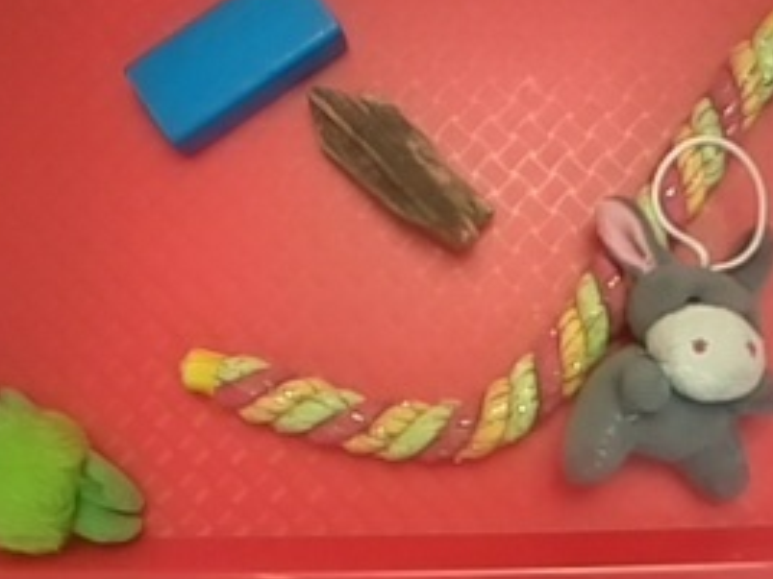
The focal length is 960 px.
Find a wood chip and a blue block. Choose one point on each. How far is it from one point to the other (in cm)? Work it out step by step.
Wood chip: pixel (402, 165), depth ≈ 27.7 cm
Blue block: pixel (232, 50), depth ≈ 27.9 cm
Difference across the image ≈ 6.2 cm
Depth difference = 27.9 − 27.7 = 0.2 cm
Straight-line distance = √(difference across the image² + depth difference²) = √(6.2² + 0.2²) = 6.2 cm
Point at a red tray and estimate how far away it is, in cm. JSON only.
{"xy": [509, 566], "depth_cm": 27.3}
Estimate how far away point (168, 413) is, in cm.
28.4
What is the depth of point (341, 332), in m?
0.287
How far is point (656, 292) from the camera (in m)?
0.265
